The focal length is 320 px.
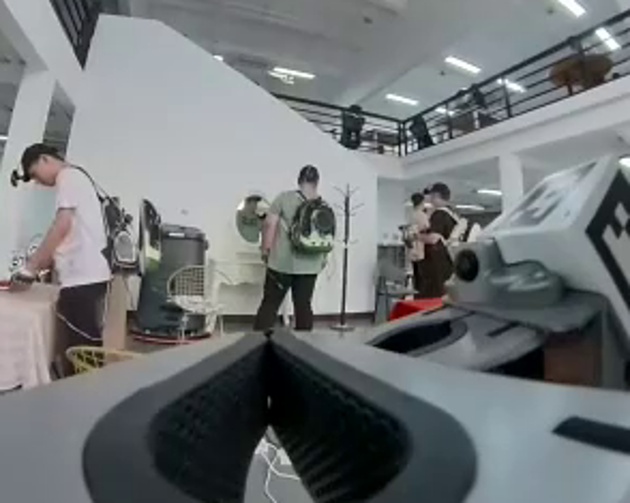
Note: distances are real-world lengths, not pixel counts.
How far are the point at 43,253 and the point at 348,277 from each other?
140.07 inches

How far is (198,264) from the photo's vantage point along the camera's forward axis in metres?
2.785

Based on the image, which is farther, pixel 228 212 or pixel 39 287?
pixel 228 212

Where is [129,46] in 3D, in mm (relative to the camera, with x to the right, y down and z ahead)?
(-2275, -2501, 3047)

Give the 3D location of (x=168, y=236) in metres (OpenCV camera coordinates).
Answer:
(-1.289, -0.102, 2.676)

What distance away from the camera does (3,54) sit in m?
1.932

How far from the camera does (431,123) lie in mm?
6516

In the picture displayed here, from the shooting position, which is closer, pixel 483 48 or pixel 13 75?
pixel 13 75

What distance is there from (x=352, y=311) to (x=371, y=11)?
6.012 meters

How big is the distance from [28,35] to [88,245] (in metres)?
1.888

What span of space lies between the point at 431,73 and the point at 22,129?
28.813ft

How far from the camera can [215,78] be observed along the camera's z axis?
11.623ft

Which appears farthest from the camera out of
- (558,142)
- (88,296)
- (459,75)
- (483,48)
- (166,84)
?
(459,75)

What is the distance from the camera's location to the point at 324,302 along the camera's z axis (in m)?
4.139

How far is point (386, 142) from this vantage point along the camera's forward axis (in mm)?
6939

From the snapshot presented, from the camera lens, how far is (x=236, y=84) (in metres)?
3.670

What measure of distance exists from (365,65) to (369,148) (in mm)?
2624

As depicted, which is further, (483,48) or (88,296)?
(483,48)

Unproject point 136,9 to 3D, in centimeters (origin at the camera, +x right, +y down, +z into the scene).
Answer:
(-330.1, -447.1, 436.3)

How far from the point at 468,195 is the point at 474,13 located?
4.074 metres

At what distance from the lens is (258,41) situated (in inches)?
257.36

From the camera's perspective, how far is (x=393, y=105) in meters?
9.249

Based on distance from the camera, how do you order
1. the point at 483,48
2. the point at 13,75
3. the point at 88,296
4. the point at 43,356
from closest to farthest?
the point at 43,356 < the point at 88,296 < the point at 13,75 < the point at 483,48
